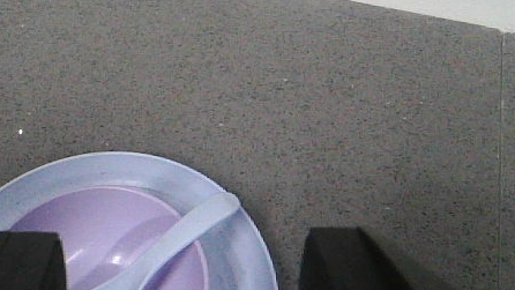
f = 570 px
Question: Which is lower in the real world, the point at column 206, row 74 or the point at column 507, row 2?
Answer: The point at column 206, row 74

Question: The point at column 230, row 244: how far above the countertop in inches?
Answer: 0.8 inches

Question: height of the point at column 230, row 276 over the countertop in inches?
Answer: 0.6 inches

